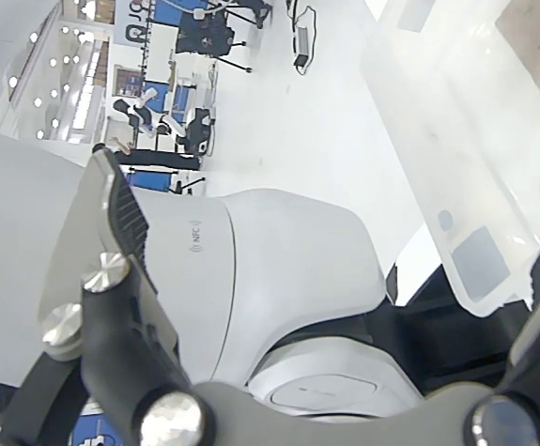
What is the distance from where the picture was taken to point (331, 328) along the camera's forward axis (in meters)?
0.549

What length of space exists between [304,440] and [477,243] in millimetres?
380

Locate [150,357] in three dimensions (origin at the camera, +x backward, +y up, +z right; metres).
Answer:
(-0.081, -0.021, -0.018)

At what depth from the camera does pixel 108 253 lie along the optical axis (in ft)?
0.310

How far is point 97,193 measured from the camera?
0.106 metres

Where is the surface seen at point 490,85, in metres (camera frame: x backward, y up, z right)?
(-0.396, 0.130, 0.217)

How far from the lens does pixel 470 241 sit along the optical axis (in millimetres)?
394

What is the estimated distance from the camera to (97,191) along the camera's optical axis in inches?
4.19

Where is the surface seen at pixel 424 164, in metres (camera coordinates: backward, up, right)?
(-0.432, 0.057, 0.158)

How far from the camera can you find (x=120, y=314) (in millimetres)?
86

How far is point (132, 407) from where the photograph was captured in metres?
0.075

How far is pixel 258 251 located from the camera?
1.699 ft

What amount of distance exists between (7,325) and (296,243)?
11.14 inches

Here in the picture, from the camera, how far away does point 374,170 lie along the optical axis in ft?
6.166
